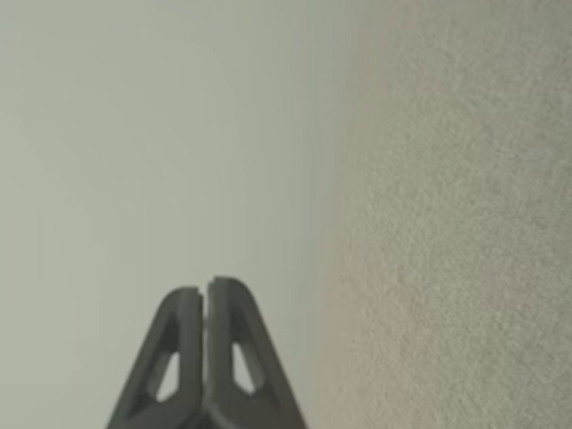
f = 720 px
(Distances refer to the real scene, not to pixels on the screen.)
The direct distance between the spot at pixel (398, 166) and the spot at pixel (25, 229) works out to 0.643 m.
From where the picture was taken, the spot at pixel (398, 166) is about 0.354 m away.
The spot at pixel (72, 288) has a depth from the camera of 0.924 m.
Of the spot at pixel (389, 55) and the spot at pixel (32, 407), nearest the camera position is the spot at pixel (389, 55).
